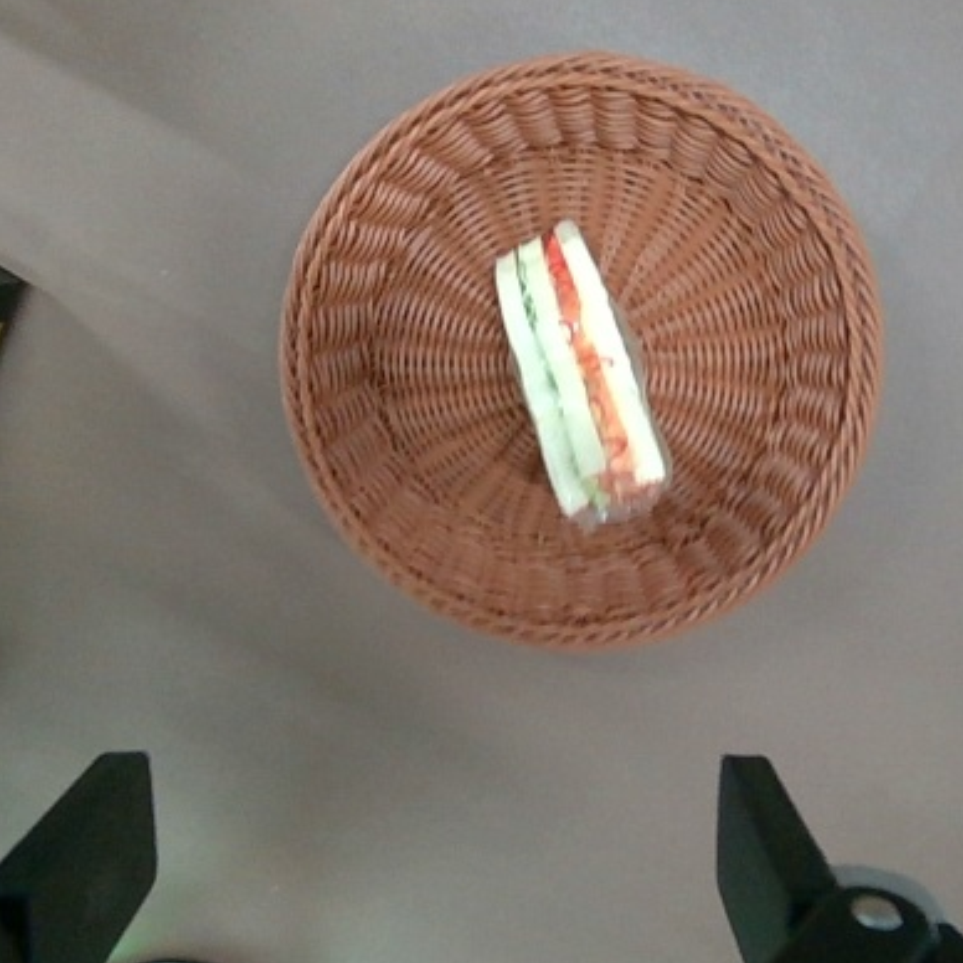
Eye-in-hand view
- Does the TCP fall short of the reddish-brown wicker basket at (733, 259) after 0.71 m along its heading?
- No.
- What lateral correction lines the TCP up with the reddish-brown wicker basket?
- Right by 0.125 m.
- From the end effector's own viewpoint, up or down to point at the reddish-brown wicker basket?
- Up.
